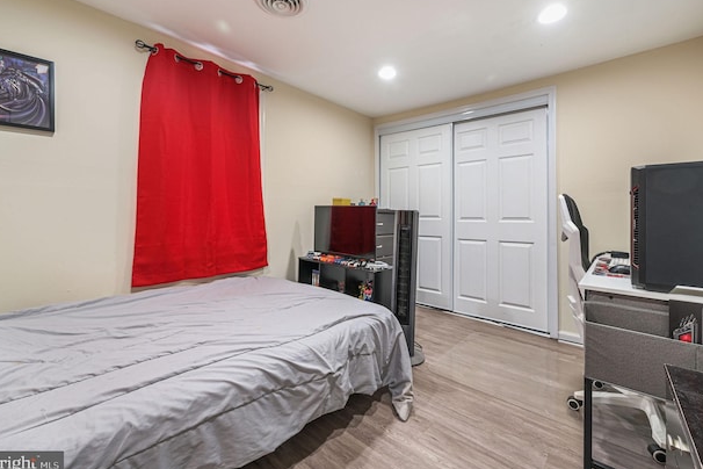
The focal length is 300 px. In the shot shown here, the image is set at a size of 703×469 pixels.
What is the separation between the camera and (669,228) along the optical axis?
1276mm

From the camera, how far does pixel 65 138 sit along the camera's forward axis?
1850mm

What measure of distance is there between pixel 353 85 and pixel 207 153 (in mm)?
1621

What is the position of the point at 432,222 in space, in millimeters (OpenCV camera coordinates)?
(998, -154, 3660)

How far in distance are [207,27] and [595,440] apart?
348cm

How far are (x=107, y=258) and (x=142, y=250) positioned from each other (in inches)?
7.9

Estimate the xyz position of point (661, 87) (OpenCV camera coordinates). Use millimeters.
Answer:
(2436, -1153, 2286)

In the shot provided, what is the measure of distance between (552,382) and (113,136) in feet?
11.4

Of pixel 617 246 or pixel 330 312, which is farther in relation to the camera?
pixel 617 246

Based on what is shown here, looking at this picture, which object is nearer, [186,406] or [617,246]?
[186,406]

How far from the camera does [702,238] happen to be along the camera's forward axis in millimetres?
1220

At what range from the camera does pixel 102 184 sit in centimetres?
199

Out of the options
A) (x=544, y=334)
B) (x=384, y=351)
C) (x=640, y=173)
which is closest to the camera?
(x=640, y=173)

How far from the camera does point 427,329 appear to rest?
122 inches

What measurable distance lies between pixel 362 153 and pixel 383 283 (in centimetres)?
214

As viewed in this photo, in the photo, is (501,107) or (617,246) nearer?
(617,246)

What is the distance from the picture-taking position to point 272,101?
2.92m

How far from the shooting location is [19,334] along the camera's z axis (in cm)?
139

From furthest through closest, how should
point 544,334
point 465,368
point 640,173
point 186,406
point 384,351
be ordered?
point 544,334
point 465,368
point 384,351
point 640,173
point 186,406

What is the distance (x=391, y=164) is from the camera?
13.1 ft

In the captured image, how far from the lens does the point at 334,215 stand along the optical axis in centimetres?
298

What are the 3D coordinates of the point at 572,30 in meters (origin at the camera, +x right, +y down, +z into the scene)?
(1.57, -1.45, 2.07)

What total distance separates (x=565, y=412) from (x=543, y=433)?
287mm
